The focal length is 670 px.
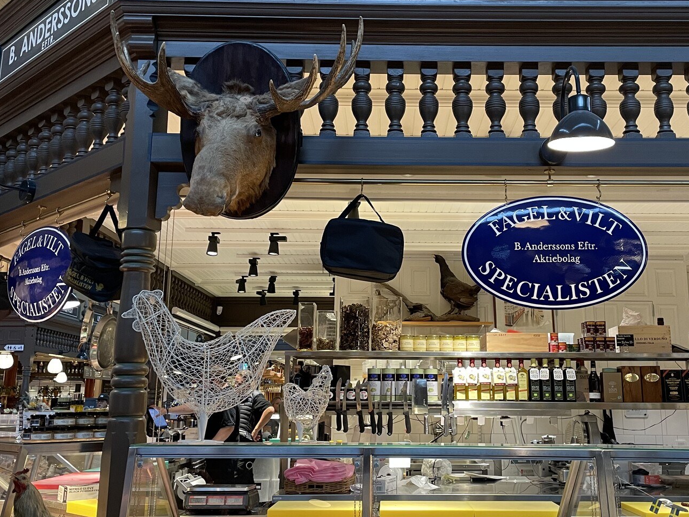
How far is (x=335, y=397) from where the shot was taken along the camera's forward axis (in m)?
7.11

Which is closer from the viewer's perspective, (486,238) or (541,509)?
(541,509)

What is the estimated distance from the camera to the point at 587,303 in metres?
3.42

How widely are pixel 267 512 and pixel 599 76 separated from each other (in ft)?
9.54

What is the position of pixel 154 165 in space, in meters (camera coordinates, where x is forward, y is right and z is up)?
(3.81, -1.04, 0.51)

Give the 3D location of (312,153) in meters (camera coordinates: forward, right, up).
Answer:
(3.71, -0.17, 0.58)

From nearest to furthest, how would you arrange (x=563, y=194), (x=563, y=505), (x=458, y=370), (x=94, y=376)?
1. (x=563, y=505)
2. (x=563, y=194)
3. (x=94, y=376)
4. (x=458, y=370)

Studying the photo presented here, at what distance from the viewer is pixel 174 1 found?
3856 mm

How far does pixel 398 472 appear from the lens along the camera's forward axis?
4281 mm

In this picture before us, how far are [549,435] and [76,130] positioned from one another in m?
7.16

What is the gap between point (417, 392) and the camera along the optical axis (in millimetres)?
7083

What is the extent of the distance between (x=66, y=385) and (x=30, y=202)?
18.4 metres

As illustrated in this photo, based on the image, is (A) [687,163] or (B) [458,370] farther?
(B) [458,370]

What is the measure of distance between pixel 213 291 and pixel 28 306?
39.0 ft

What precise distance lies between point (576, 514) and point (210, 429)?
4948 millimetres

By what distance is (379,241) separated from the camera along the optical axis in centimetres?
385

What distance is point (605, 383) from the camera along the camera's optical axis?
7.44 m

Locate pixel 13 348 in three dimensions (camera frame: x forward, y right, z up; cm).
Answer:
(1572, -734, -200)

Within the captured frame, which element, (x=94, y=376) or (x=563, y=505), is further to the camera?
(x=94, y=376)

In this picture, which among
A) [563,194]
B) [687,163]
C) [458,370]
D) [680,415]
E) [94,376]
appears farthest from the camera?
[680,415]

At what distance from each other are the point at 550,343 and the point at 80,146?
17.3 feet

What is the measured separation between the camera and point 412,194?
4.30 meters

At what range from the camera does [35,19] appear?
518cm
